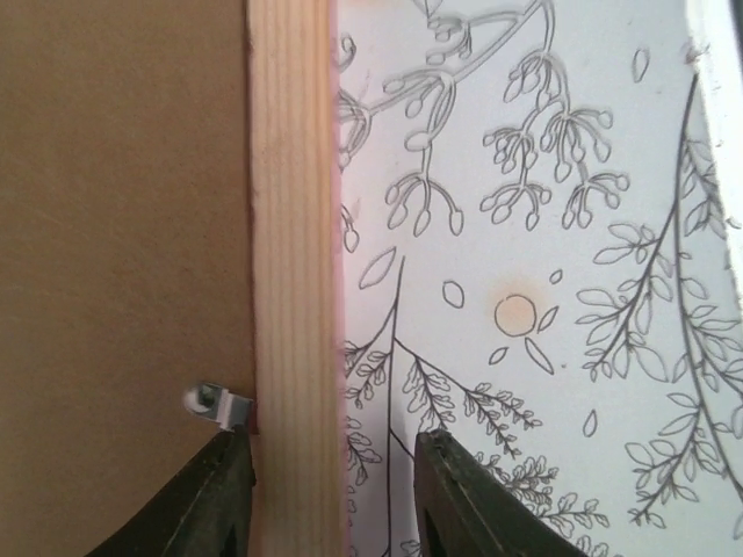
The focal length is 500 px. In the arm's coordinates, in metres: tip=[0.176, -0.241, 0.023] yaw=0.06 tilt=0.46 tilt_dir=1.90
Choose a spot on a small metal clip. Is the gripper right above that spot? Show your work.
Small metal clip: pixel (213, 403)
Going straight down, the gripper lands at: (338, 443)
Error right in the picture ≈ -0.026 m
Error up in the picture ≈ 0.008 m
Picture right, in the arm's axes = (cos(yaw), sin(yaw)) = (cos(0.06), sin(0.06)) = (0.998, 0.060)
Picture up, in the arm's axes = (-sin(yaw), cos(yaw)) = (-0.060, 0.998)
Move = error right × picture right + error up × picture up = -0.026 × (0.998, 0.060) + 0.008 × (-0.060, 0.998) = (-0.026, 0.006) m
Goal = tip + move = (0.176, -0.241) + (-0.026, 0.006) = (0.150, -0.235) m
Distance to move = √((-0.026)² + 0.006²) = 0.027 m
Lined up (within 0.02 m)? 0.027 ≥ 0.02, so no
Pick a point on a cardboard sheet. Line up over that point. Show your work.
Cardboard sheet: pixel (42, 258)
Going straight down, the gripper lands at: (338, 443)
Error right in the picture ≈ -0.067 m
Error up in the picture ≈ 0.039 m
Picture right, in the arm's axes = (cos(yaw), sin(yaw)) = (cos(0.06), sin(0.06)) = (0.998, 0.060)
Picture up, in the arm's axes = (-sin(yaw), cos(yaw)) = (-0.060, 0.998)
Move = error right × picture right + error up × picture up = -0.067 × (0.998, 0.060) + 0.039 × (-0.060, 0.998) = (-0.069, 0.035) m
Goal = tip + move = (0.176, -0.241) + (-0.069, 0.035) = (0.107, -0.206) m
Distance to move = √((-0.069)² + 0.035²) = 0.077 m
Lined up already (within 0.02 m)? 0.077 ≥ 0.02, so no
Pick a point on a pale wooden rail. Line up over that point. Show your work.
Pale wooden rail: pixel (301, 521)
Going straight down, the gripper lands at: (338, 443)
Error right in the picture ≈ -0.007 m
Error up in the picture ≈ -0.016 m
Picture right, in the arm's axes = (cos(yaw), sin(yaw)) = (cos(0.06), sin(0.06)) = (0.998, 0.060)
Picture up, in the arm's axes = (-sin(yaw), cos(yaw)) = (-0.060, 0.998)
Move = error right × picture right + error up × picture up = -0.007 × (0.998, 0.060) + (-0.016) × (-0.060, 0.998) = (-0.006, -0.016) m
Goal = tip + move = (0.176, -0.241) + (-0.006, -0.016) = (0.170, -0.257) m
Distance to move = √((-0.006)² + (-0.016)²) = 0.017 m
Lined up already (within 0.02 m)? 0.017 < 0.02, so yes
